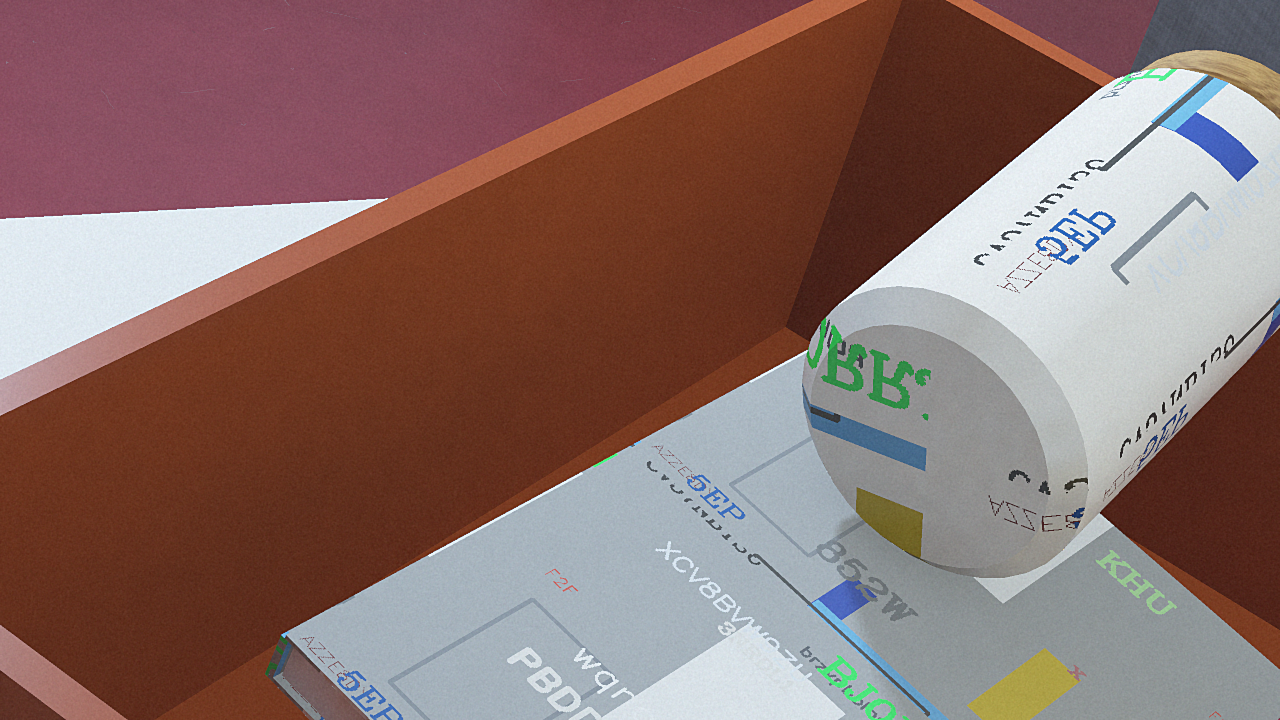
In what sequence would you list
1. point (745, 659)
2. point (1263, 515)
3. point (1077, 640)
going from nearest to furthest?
point (745, 659), point (1077, 640), point (1263, 515)

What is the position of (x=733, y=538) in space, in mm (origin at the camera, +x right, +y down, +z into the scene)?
(20, 38, 637)

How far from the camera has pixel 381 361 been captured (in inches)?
25.96

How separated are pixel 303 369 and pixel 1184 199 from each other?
0.646ft

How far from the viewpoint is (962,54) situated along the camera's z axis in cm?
80.2

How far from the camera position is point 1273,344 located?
2.554 feet

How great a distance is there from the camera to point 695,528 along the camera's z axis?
0.635m

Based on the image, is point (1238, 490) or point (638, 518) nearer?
point (638, 518)

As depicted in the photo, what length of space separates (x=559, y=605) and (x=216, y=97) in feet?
6.038

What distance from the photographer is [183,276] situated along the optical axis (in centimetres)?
81.0

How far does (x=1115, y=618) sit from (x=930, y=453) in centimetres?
7.0

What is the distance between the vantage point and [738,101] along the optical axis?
2.460 ft

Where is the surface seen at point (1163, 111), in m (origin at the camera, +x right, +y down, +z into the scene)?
(0.120, -0.057, 0.675)

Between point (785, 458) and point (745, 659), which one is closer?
point (745, 659)

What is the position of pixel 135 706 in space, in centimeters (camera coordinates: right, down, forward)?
(-11.1, 7.6, 64.8)

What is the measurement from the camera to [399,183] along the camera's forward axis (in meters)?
2.362

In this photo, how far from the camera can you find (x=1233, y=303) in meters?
0.655

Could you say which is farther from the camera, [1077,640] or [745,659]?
[1077,640]

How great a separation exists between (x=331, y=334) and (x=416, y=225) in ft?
0.099

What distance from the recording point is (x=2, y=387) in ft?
1.801

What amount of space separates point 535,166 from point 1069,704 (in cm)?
17.0

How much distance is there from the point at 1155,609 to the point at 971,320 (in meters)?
0.103

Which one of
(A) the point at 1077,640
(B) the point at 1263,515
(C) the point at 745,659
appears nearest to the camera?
(C) the point at 745,659
